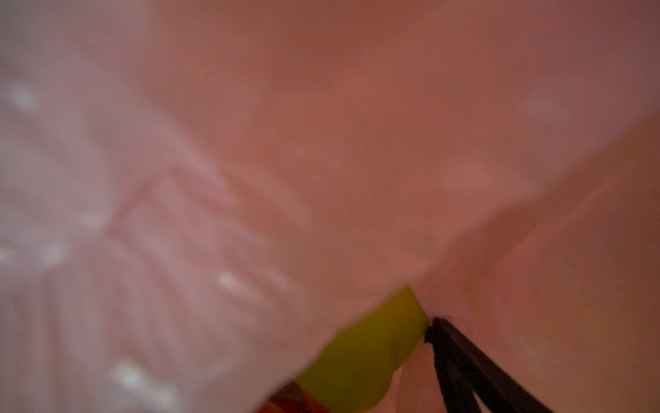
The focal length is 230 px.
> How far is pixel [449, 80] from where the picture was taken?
0.141 m
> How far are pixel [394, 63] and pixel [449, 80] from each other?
0.036 m
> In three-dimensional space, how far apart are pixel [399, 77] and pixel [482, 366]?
0.137 m
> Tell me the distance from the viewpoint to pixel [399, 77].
0.141 m
